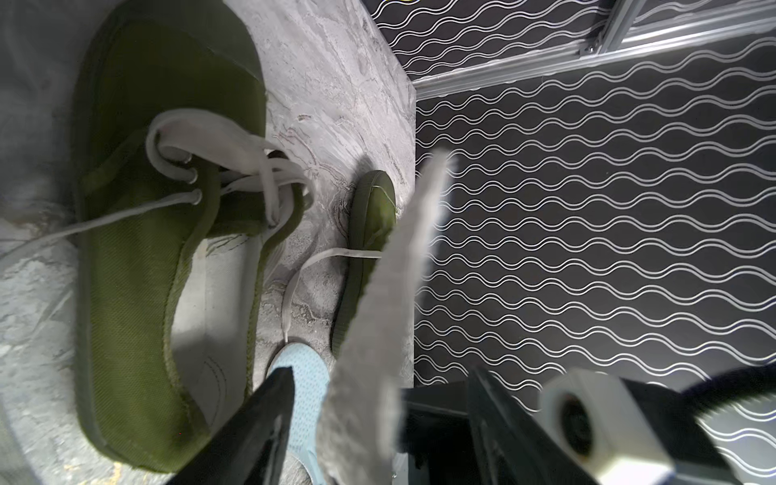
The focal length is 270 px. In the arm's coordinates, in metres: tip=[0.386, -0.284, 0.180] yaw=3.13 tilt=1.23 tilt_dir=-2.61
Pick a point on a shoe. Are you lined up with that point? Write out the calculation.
Shoe: pixel (138, 273)
Going straight down, the gripper lands at: (162, 335)
Error right in the image ≈ -0.010 m
Error up in the image ≈ 0.032 m
Image right, in the arm's axes = (cos(yaw), sin(yaw)) = (cos(3.13), sin(3.13)) = (-1.000, 0.012)
Image up, in the arm's axes = (-sin(yaw), cos(yaw)) = (-0.012, -1.000)
Move = error right * image right + error up * image up = -0.010 * (-1.000, 0.012) + 0.032 * (-0.012, -1.000) = (0.010, -0.032) m
Target = tip + move = (0.386, -0.284) + (0.010, -0.032) = (0.396, -0.316) m
Distance to move = sqrt(0.010^2 + (-0.032)^2) = 0.034 m
Lined up (within 0.02 m)? 0.034 >= 0.02, so no
